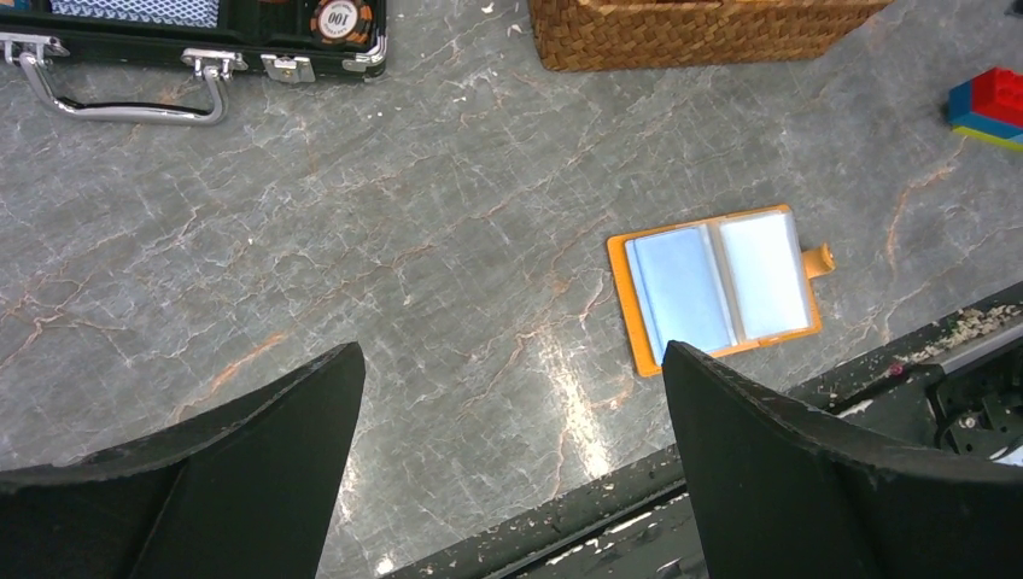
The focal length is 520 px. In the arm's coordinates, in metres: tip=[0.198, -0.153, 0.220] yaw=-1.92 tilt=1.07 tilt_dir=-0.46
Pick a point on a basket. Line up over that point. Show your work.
Basket: pixel (595, 35)
Going straight down, the gripper lands at: (454, 372)
Gap right in the picture ≈ 0.084 m
Gap up in the picture ≈ 0.220 m
Picture right, in the arm's axes = (cos(yaw), sin(yaw)) = (cos(-1.92), sin(-1.92)) = (-0.342, -0.940)
Picture up, in the arm's axes = (-sin(yaw), cos(yaw)) = (0.940, -0.342)
Move = gap right × picture right + gap up × picture up = 0.084 × (-0.342, -0.940) + 0.220 × (0.940, -0.342) = (0.178, -0.154) m
New position = tip + move = (0.198, -0.153) + (0.178, -0.154) = (0.376, -0.307) m
Distance to move = √(0.178² + (-0.154)²) = 0.235 m
Lined up already (within 0.02 m)? 0.235 ≥ 0.02, so no
